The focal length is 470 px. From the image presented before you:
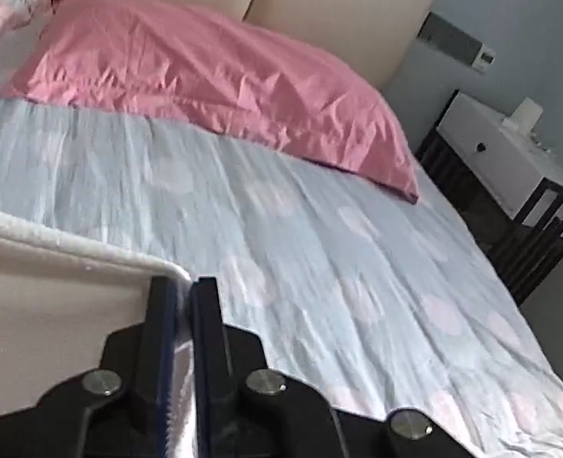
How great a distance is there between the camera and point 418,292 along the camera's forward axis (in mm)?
648

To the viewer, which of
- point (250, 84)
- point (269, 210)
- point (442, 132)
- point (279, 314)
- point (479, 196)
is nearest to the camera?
point (279, 314)

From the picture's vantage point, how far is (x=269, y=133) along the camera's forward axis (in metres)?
0.778

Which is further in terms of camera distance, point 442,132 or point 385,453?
point 442,132

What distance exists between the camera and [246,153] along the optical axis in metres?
0.728

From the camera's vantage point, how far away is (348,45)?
114.1 centimetres

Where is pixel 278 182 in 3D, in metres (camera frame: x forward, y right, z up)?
(0.701, -0.004, 0.068)

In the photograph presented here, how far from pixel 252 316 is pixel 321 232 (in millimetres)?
216

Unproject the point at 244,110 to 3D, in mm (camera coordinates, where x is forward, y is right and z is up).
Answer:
(753, -59, 193)

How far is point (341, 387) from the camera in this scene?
455 millimetres

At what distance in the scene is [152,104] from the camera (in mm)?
687

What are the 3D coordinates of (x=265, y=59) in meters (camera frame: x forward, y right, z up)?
(0.777, -0.023, 0.291)

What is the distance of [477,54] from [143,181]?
1.277 meters

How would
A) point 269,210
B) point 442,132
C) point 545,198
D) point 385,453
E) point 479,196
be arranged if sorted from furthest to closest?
1. point 442,132
2. point 479,196
3. point 545,198
4. point 269,210
5. point 385,453

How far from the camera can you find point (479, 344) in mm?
620

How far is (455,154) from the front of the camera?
55.66 inches

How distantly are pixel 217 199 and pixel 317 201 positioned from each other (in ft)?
0.591

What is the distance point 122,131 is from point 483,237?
1.057 m

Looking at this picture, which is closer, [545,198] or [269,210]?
[269,210]

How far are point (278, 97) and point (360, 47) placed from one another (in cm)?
50.2

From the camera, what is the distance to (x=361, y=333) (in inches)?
20.95

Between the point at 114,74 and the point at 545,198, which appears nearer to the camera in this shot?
the point at 114,74

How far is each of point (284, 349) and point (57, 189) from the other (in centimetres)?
29.6
